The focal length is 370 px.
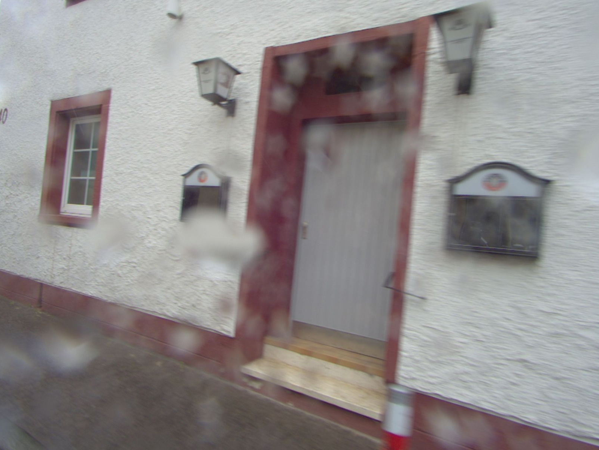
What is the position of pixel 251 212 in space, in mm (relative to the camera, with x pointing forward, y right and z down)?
(3245, -423, -109)

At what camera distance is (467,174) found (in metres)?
2.44

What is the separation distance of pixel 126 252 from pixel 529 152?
3.78 metres

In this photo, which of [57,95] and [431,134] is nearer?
[431,134]

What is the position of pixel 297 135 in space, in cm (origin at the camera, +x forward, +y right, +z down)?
(349, -3, -80)

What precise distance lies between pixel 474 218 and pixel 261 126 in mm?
1843

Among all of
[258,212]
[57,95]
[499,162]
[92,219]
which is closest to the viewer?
[499,162]

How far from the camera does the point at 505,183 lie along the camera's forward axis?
2.24 m

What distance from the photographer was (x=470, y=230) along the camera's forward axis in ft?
7.82

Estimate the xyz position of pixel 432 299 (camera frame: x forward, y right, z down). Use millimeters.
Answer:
(2446, 876, 475)

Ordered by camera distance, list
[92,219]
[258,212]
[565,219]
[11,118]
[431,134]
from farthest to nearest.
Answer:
1. [11,118]
2. [92,219]
3. [258,212]
4. [431,134]
5. [565,219]

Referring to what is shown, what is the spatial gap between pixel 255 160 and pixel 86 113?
116 inches

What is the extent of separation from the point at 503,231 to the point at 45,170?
5481 mm

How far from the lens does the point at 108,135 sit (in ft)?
14.1

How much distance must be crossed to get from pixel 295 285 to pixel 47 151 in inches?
158

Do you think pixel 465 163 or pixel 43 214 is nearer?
pixel 465 163

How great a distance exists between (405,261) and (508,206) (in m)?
0.71

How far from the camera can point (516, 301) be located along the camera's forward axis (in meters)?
2.23

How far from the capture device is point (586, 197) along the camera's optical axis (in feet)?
6.97

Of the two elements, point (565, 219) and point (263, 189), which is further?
point (263, 189)

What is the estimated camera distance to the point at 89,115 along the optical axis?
4.79 m

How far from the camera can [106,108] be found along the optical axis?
4379 mm

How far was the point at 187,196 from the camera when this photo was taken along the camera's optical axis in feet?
11.8
